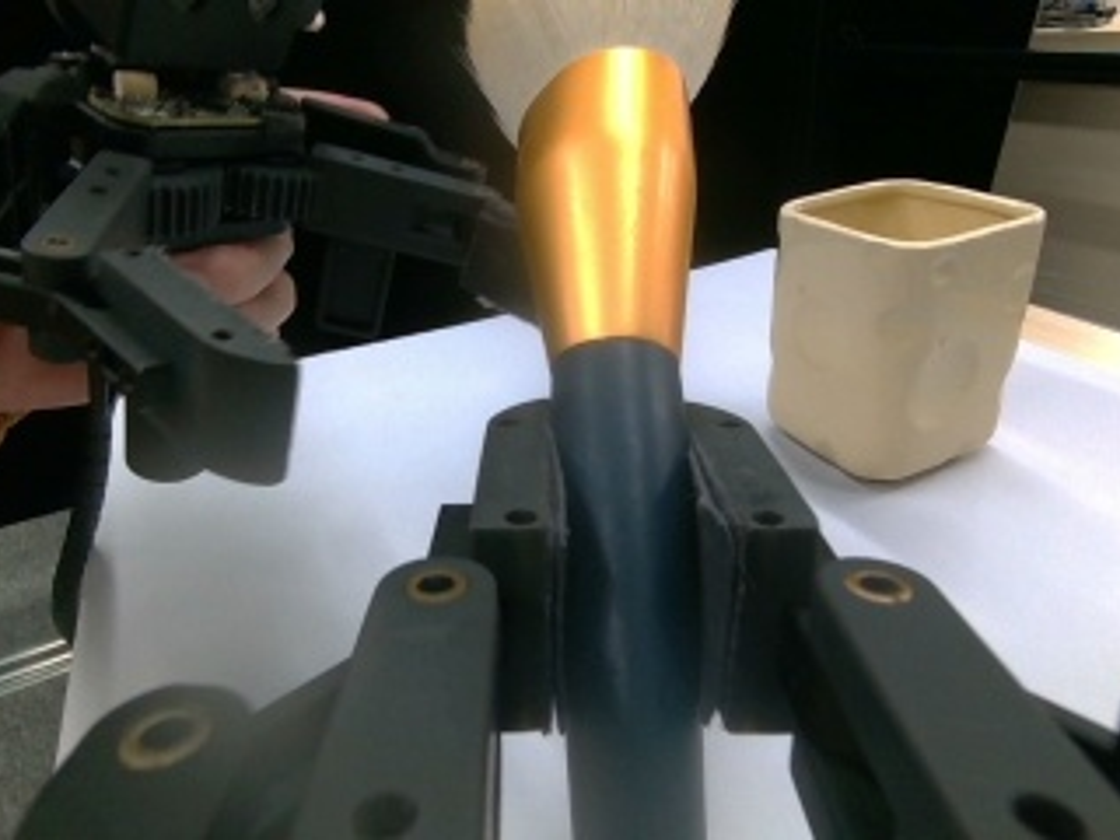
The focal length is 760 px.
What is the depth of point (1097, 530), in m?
0.292
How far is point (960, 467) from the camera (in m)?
0.336
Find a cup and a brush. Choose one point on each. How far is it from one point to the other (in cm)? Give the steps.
Cup: at (908, 257), depth ≈ 27.4 cm
Brush: at (603, 260), depth ≈ 8.9 cm
Offset across the image ≈ 13.0 cm
Depth offset = 27.4 - 8.9 = 18.5 cm
Total distance = √(offset across the image² + depth offset²) = √(13.0² + 18.5²) = 22.6 cm
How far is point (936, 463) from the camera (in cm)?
32.9
